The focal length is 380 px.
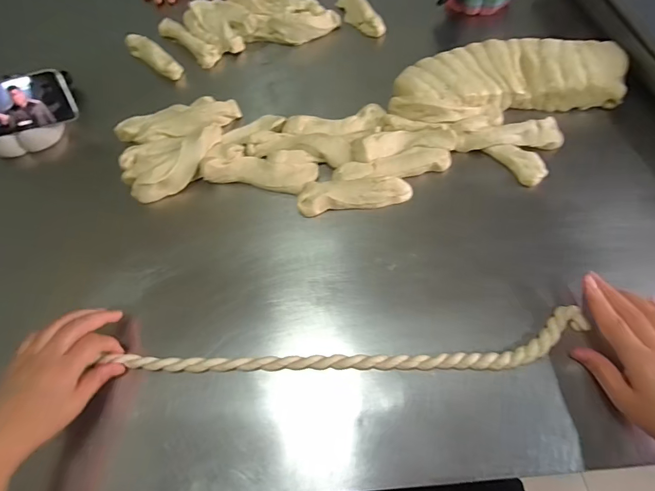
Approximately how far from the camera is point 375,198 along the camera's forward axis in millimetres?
482

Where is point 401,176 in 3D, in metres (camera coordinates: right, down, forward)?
(0.097, -0.091, 0.505)

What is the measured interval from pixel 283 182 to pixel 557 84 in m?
0.412

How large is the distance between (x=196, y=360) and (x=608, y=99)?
25.41 inches

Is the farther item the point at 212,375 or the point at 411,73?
the point at 411,73

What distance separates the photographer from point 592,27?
68.9 centimetres

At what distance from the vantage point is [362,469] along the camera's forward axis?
364mm

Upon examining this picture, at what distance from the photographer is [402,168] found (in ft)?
1.658

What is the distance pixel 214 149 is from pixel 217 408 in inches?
13.24

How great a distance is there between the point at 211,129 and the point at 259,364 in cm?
33.6

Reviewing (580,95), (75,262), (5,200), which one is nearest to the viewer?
(580,95)

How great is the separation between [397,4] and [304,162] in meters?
0.845

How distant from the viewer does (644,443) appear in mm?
353

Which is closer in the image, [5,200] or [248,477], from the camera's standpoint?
[248,477]

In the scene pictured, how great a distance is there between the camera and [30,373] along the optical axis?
1.102 feet

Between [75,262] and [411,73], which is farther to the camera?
[75,262]

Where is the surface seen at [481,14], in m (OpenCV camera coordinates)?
(0.276, -0.414, 0.688)

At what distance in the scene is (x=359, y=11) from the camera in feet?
2.249

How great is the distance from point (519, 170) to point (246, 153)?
1.222 feet

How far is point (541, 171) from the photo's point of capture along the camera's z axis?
0.497 m

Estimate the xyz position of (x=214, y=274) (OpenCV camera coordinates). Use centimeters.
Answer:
(-15.0, 3.8, 51.1)

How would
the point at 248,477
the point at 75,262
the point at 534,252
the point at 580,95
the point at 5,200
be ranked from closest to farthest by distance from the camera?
the point at 248,477 < the point at 534,252 < the point at 580,95 < the point at 5,200 < the point at 75,262

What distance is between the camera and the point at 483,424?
1.221 ft
